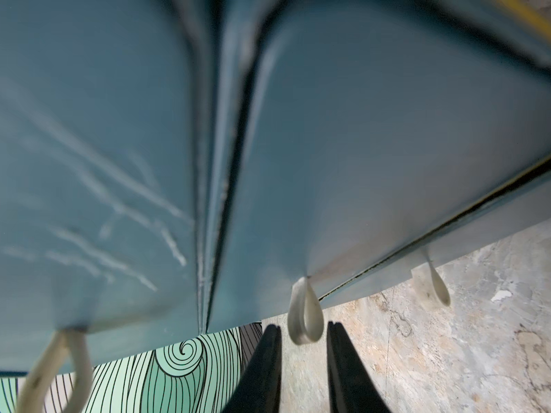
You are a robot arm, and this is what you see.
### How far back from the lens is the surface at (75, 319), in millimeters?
77 mm.

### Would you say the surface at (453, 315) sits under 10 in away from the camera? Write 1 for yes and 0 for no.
1

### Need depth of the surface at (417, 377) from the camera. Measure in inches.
6.5 in.

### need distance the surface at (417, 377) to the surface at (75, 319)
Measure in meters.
0.207 m.

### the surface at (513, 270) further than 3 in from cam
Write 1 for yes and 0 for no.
1

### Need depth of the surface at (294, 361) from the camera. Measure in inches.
15.7 in.

